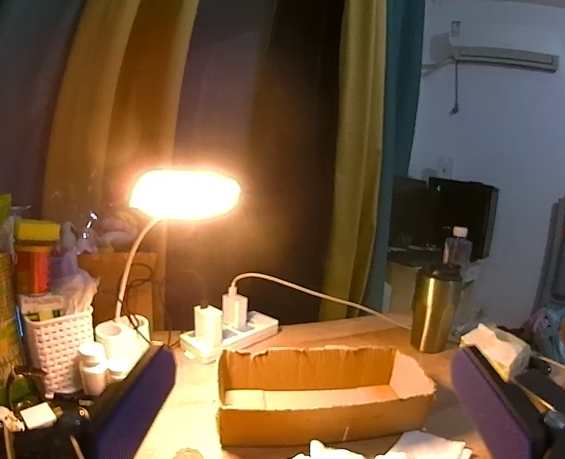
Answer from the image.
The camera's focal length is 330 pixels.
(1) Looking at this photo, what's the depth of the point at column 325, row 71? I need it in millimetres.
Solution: The z-distance from the camera to the point at column 325, row 71 is 1269 millimetres.
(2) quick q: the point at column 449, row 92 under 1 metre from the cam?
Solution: nope
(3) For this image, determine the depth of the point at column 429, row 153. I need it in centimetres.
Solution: From the lens, the point at column 429, row 153 is about 215.7 centimetres away.
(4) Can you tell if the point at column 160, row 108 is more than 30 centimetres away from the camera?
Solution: yep
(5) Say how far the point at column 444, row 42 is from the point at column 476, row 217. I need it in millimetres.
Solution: The actual distance between the point at column 444, row 42 and the point at column 476, row 217 is close to 1368 millimetres.
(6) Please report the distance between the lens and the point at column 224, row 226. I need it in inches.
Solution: The point at column 224, row 226 appears at a camera distance of 39.5 inches.
